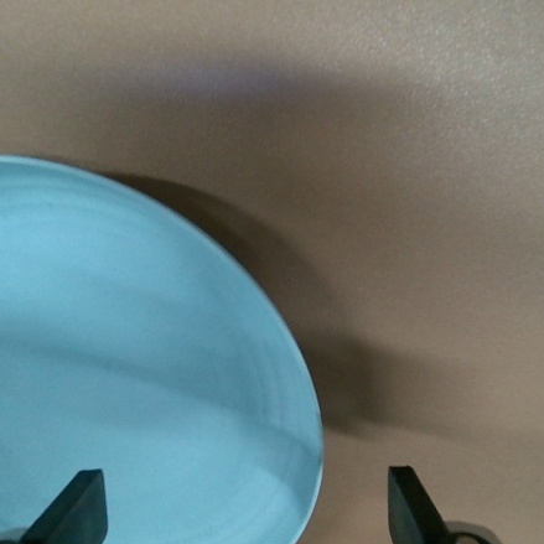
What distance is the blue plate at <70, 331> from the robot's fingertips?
Around 8.7 centimetres
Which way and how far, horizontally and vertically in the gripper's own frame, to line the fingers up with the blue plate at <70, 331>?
7.0 centimetres left, 4.5 centimetres up
